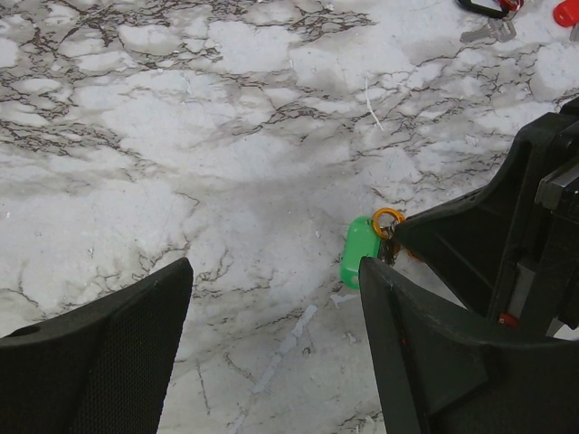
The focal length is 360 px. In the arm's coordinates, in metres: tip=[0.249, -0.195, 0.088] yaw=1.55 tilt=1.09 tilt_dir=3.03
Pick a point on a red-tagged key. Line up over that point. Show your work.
Red-tagged key: at (564, 15)
Spot straight below the gripper: (259, 276)
Error right in the picture ≈ 0.257 m
Error up in the picture ≈ 0.221 m
Picture right, in the arm's axes = (cos(yaw), sin(yaw)) = (cos(1.55), sin(1.55)) = (0.021, 1.000)
Picture up, in the arm's axes = (-sin(yaw), cos(yaw)) = (-1.000, 0.021)
Move = error right × picture right + error up × picture up = 0.257 × (0.021, 1.000) + 0.221 × (-1.000, 0.021) = (-0.216, 0.262) m
Target = tip + move = (0.249, -0.195) + (-0.216, 0.262) = (0.033, 0.067) m
Distance to move = √((-0.216)² + 0.262²) = 0.340 m
Already lined up (within 0.02 m)? 0.340 ≥ 0.02, so no
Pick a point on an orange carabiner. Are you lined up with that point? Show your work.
Orange carabiner: at (396, 214)
Spot straight below the gripper: (259, 276)
Error right in the picture ≈ 0.091 m
Error up in the picture ≈ 0.041 m
Picture right, in the arm's axes = (cos(yaw), sin(yaw)) = (cos(1.55), sin(1.55)) = (0.021, 1.000)
Picture up, in the arm's axes = (-sin(yaw), cos(yaw)) = (-1.000, 0.021)
Move = error right × picture right + error up × picture up = 0.091 × (0.021, 1.000) + 0.041 × (-1.000, 0.021) = (-0.039, 0.092) m
Target = tip + move = (0.249, -0.195) + (-0.039, 0.092) = (0.210, -0.103) m
Distance to move = √((-0.039)² + 0.092²) = 0.100 m
Lined up (within 0.02 m)? 0.100 ≥ 0.02, so no
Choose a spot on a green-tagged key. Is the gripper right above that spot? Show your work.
Green-tagged key: at (363, 241)
Spot straight below the gripper: (259, 276)
Error right in the picture ≈ 0.067 m
Error up in the picture ≈ 0.022 m
Picture right, in the arm's axes = (cos(yaw), sin(yaw)) = (cos(1.55), sin(1.55)) = (0.021, 1.000)
Picture up, in the arm's axes = (-sin(yaw), cos(yaw)) = (-1.000, 0.021)
Move = error right × picture right + error up × picture up = 0.067 × (0.021, 1.000) + 0.022 × (-1.000, 0.021) = (-0.021, 0.067) m
Target = tip + move = (0.249, -0.195) + (-0.021, 0.067) = (0.228, -0.128) m
Distance to move = √((-0.021)² + 0.067²) = 0.070 m
Lined up (within 0.02 m)? 0.070 ≥ 0.02, so no
